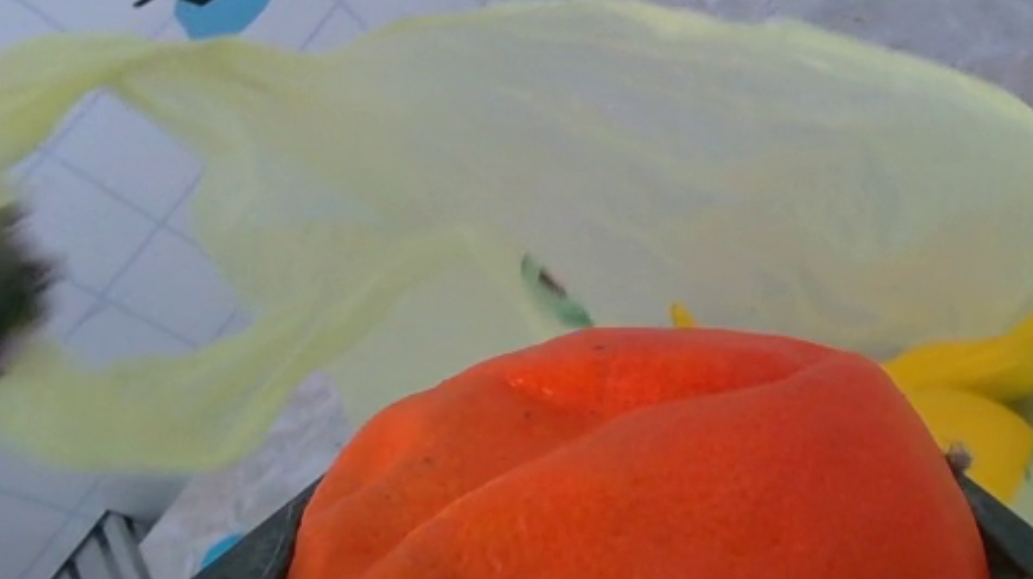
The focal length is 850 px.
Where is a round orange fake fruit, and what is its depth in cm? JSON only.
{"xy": [613, 523], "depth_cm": 6.8}
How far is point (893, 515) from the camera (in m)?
0.07
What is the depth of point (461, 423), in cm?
8.5
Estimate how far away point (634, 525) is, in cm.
6.8
